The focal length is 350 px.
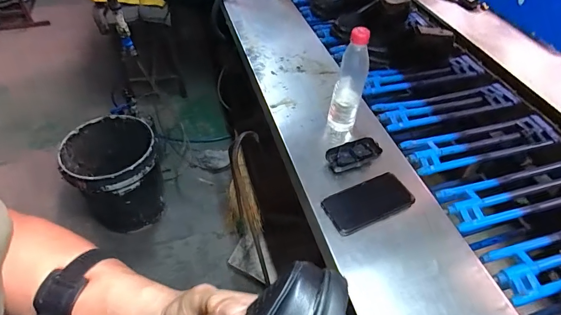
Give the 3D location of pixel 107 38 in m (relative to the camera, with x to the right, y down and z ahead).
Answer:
(-1.056, -0.724, 2.116)

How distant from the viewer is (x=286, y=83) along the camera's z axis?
0.882 m

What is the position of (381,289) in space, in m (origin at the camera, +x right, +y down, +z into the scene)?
(0.157, 0.205, 0.539)

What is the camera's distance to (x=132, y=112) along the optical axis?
1.428 meters

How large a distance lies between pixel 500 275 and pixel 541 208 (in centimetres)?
21.9

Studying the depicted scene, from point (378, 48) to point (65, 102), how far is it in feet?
5.430

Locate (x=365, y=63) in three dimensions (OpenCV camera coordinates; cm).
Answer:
(16.2, -17.9, 66.3)

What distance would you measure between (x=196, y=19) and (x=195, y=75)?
0.331m

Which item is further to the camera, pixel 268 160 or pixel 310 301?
pixel 268 160

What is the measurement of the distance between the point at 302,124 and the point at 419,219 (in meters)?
0.322

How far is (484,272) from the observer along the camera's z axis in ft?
1.829

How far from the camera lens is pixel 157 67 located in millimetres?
1896

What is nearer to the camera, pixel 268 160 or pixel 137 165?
pixel 137 165

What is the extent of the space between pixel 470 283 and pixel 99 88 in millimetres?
1898

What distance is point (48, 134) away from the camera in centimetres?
169.9

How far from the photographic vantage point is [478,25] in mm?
1231

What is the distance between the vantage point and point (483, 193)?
2.382 ft

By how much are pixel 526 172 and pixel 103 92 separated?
1.858 metres

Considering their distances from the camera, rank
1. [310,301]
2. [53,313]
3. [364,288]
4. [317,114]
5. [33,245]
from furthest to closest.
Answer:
[317,114] → [364,288] → [33,245] → [53,313] → [310,301]

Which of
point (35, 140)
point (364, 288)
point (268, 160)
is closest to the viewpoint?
point (364, 288)

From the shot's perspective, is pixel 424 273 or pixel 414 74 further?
pixel 414 74

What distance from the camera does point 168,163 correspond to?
1.619m

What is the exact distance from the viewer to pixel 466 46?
1.097 m
